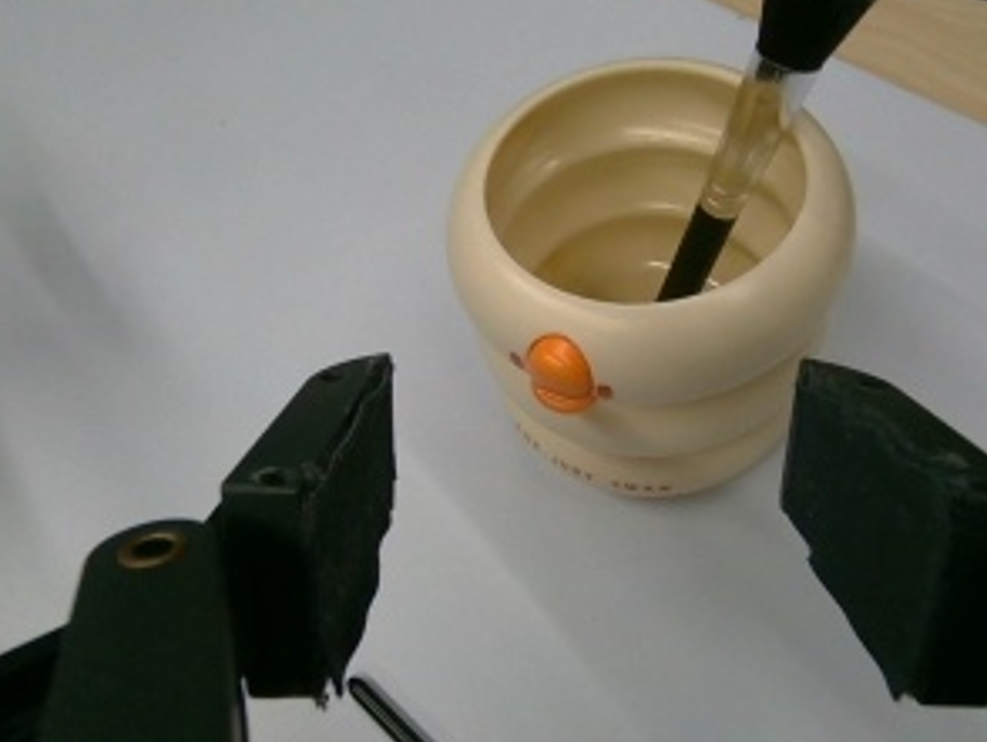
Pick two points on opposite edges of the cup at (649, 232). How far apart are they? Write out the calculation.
Actual size ~ 12.1 cm
Opposite edges: (560, 464), (714, 67)
Apparent size = sqrt((714 - 560)**2 + (464 - 67)**2) = 426 px
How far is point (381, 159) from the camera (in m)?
0.34
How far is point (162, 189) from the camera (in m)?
0.36
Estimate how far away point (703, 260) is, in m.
0.21
